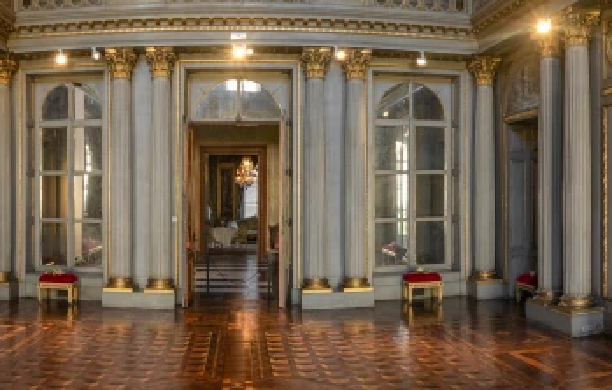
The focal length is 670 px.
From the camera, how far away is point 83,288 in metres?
10.8

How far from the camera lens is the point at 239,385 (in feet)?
21.4

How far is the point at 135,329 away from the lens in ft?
29.4

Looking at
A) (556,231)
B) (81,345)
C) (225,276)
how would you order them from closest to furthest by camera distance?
(81,345) → (556,231) → (225,276)

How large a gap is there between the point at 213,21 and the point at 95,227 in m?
3.88

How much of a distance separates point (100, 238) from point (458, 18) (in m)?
6.96

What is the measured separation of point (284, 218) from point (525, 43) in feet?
15.3

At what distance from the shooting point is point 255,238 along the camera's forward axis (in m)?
19.7

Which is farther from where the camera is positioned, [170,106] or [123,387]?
[170,106]

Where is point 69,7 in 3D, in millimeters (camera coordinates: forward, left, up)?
(10269, 3855, 3032)

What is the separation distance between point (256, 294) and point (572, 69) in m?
6.19

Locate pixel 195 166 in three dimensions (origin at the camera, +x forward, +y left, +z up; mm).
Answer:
(13304, 2260, 604)

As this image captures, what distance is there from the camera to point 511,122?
1141 cm

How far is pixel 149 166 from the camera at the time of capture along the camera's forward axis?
34.0ft

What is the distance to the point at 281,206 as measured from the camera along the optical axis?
1094cm

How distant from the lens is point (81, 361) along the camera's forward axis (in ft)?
23.8

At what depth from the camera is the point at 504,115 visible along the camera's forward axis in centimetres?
1150

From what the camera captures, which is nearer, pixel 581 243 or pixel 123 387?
pixel 123 387

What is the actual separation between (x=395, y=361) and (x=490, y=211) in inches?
192

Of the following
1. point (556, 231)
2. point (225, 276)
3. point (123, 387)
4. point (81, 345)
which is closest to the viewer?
point (123, 387)

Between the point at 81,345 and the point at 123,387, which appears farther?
the point at 81,345

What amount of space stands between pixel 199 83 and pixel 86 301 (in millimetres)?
3980

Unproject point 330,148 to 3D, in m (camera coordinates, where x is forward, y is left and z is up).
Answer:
(10.71, -0.35, 0.77)
